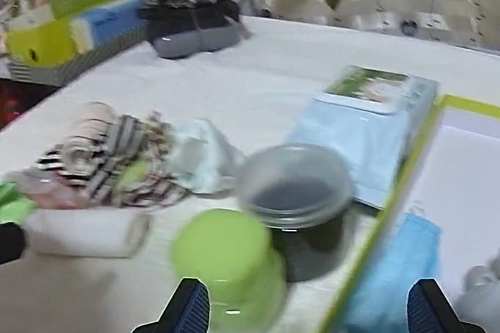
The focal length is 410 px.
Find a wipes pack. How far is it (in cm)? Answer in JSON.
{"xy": [367, 119], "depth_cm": 27.6}
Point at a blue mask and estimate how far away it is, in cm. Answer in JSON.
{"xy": [390, 277], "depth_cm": 20.1}
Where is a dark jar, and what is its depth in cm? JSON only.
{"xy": [301, 205], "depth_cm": 21.8}
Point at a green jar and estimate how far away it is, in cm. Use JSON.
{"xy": [235, 271], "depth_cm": 18.4}
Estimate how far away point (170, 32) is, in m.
0.555
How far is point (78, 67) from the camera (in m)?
0.599
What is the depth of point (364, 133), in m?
0.273
